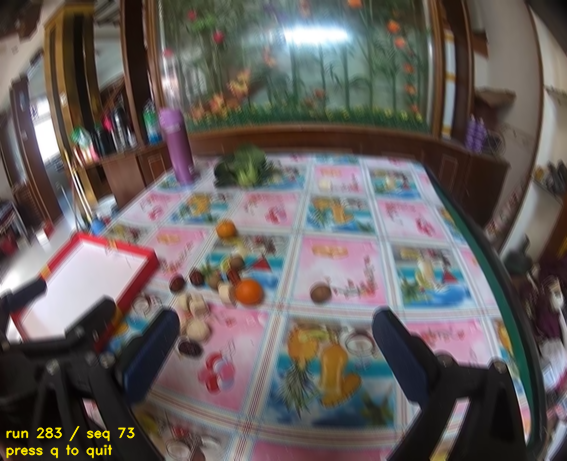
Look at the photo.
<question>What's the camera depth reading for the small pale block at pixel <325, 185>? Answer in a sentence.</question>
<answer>Seen from the camera, the small pale block at pixel <325, 185> lies at a depth of 0.503 meters.</answer>
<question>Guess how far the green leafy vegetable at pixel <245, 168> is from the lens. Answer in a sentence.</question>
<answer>The distance between the camera and the green leafy vegetable at pixel <245, 168> comes out to 0.510 meters.</answer>
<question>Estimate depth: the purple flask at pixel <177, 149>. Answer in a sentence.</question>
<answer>From where the picture was taken, the purple flask at pixel <177, 149> is about 0.558 meters away.</answer>
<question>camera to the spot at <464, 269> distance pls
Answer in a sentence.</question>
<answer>Looking through the camera, the spot at <464, 269> is about 0.288 meters away.</answer>
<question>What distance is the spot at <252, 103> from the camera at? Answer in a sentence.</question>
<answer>The spot at <252, 103> appears at a camera distance of 1.290 meters.</answer>
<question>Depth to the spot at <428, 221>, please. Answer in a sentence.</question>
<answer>The distance from the camera to the spot at <428, 221> is 0.398 meters.</answer>
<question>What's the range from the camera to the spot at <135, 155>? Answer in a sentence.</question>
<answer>The estimated depth of the spot at <135, 155> from the camera is 1.281 meters.</answer>
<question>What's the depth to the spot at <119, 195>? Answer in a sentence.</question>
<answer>The z-distance from the camera to the spot at <119, 195> is 1.507 meters.</answer>
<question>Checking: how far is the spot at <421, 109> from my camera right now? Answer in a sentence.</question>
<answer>The spot at <421, 109> appears at a camera distance of 1.123 meters.</answer>
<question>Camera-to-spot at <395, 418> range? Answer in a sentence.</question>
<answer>The range from the camera to the spot at <395, 418> is 0.143 meters.</answer>
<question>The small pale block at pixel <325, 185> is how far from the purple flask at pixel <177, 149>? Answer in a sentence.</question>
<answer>The direct distance between the purple flask at pixel <177, 149> and the small pale block at pixel <325, 185> works out to 0.405 meters.</answer>
